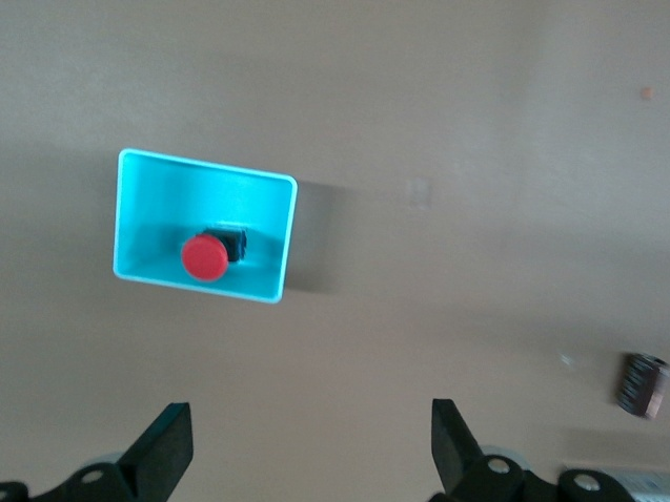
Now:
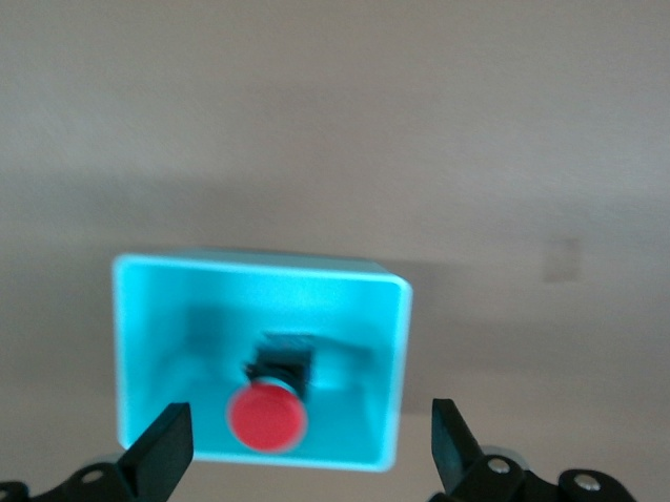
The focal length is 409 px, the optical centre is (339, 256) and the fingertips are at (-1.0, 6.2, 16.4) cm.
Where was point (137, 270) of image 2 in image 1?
[133, 158]
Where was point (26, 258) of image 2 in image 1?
[55, 154]
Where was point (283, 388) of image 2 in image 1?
[218, 242]
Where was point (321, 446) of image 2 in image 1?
[239, 289]
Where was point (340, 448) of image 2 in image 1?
[250, 290]
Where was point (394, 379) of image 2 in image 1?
[285, 245]
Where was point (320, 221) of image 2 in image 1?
[257, 149]
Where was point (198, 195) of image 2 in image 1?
[176, 123]
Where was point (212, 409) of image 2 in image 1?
[174, 262]
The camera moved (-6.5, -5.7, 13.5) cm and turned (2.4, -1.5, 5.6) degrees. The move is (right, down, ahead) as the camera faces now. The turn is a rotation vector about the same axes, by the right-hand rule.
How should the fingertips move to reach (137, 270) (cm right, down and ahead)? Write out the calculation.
Same point in image 1: (133, 158)
Lens distortion: small
Without the rotation = (133, 158) rotated by (-2.4, 1.5, -5.6) degrees = (140, 197)
Disparity in y = 197 - 270 = -73 px
Pixels from centre = 197 - 256 = -59 px
Depth = (focal length · move down - pixels from centre · move ahead) / disparity = (409 · (-5.7) - (-59) · 13.5) / (-73) = (-2331.3 - (-796.5)) / (-73) = -1534.8 / (-73) = 21.0 cm
Right of the camera = (x - centre x) · depth / focal length = (137 - 339) · 21.0 / 409 = -10.4 cm
Down from the camera = (y - centre y) · depth / focal length = (270 - 256) · 21.0 / 409 = 0.7 cm
From the fingertips = (right, down, depth) - fingertips = (-10.4, 0.7, 21.0) - (-1.0, 6.2, 16.4) = (-9.4, -5.5, 4.6) cm
Is that point where the fingertips would close? no
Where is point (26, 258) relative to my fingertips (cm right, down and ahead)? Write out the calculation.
Same point in image 1: (55, 154)
Lens distortion: small
Without the rotation = (55, 154) rotated by (-2.4, 1.5, -5.6) degrees = (65, 200)
Disparity in y = 200 - 258 = -58 px
Pixels from centre = 200 - 256 = -56 px
Depth = (focal length · move down - pixels from centre · move ahead) / disparity = (409 · (-5.7) - (-56) · 13.5) / (-58) = (-2331.3 - (-756)) / (-58) = -1575.3 / (-58) = 27.2 cm
Right of the camera ≈ -21.1 cm
Down from the camera ≈ 0.2 cm
From the fingertips = (right, down, depth) - fingertips = (-21.1, 0.2, 27.2) - (-1.0, 6.2, 16.4) = (-20.1, -6.0, 10.8) cm
Is that point where the fingertips would close? no
